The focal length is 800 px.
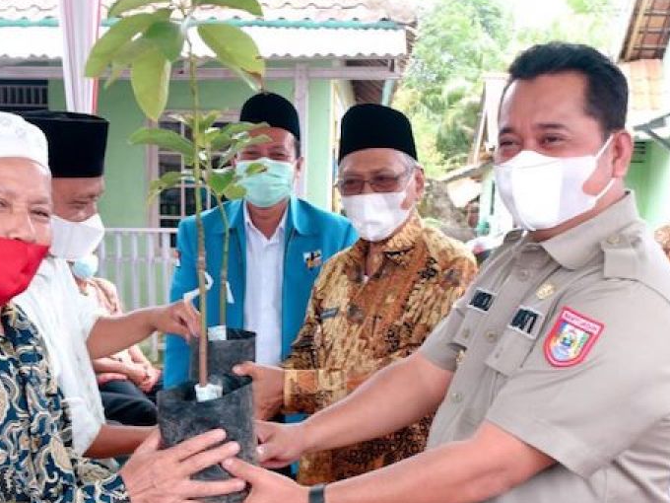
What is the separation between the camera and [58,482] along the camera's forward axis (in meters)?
1.55

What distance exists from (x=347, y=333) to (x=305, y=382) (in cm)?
19

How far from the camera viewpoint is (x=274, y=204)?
10.4ft

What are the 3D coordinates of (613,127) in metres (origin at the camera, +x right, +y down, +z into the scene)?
(0.59, -0.26, 1.71)

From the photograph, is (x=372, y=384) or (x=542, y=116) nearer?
(x=542, y=116)

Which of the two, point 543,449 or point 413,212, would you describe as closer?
point 543,449

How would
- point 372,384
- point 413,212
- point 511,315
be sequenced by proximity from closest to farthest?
point 511,315
point 372,384
point 413,212

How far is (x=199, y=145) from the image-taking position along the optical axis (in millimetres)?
1647

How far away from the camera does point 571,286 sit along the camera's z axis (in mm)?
1596

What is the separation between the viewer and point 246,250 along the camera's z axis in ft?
10.6

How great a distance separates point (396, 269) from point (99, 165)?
1.04 meters

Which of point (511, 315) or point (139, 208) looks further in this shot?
point (139, 208)

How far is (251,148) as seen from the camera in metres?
3.18

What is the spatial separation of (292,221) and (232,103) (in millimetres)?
6611

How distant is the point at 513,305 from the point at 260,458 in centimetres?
74

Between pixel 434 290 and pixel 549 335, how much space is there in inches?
29.9

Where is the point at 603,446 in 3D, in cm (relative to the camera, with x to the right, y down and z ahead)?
(49, 36, 145)

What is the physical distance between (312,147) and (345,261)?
7000 millimetres

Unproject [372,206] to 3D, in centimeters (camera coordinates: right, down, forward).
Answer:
(12, -14, 246)

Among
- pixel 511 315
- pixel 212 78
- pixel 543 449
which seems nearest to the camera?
pixel 543 449

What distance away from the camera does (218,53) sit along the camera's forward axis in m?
1.63

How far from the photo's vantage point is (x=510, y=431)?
4.85 feet

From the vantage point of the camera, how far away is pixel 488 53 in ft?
130
